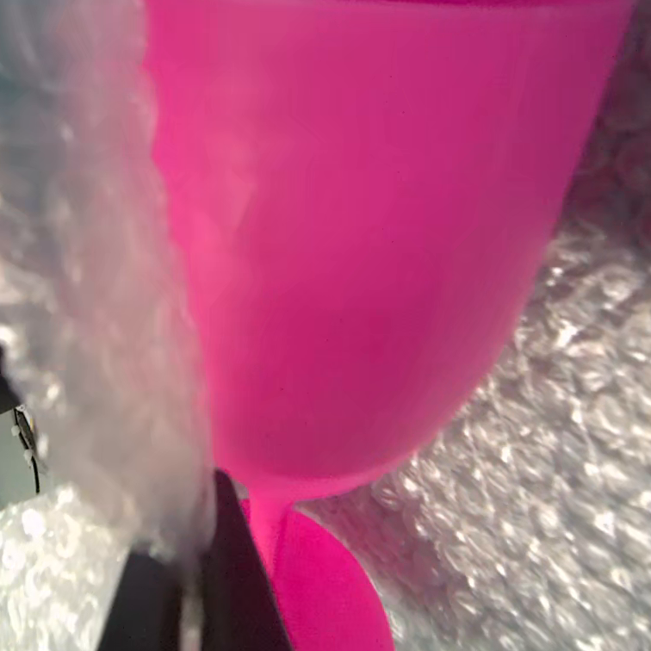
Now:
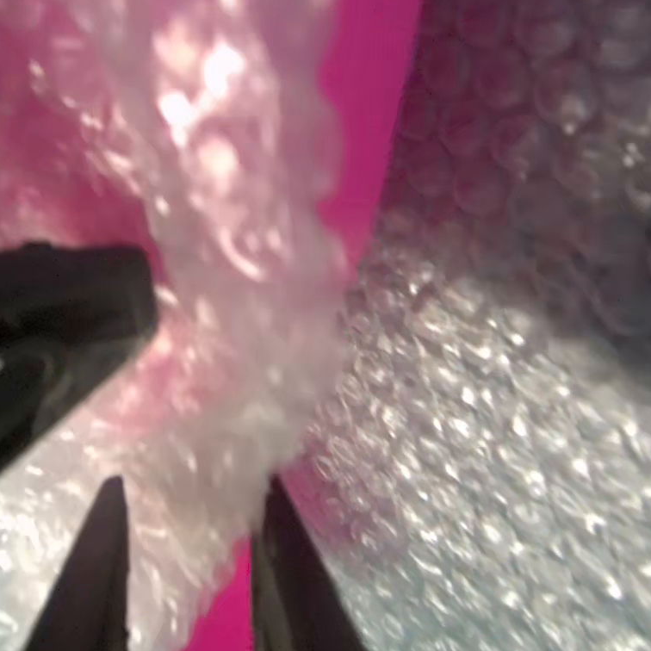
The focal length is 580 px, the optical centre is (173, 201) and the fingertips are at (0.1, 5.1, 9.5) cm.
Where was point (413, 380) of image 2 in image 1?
[565, 424]
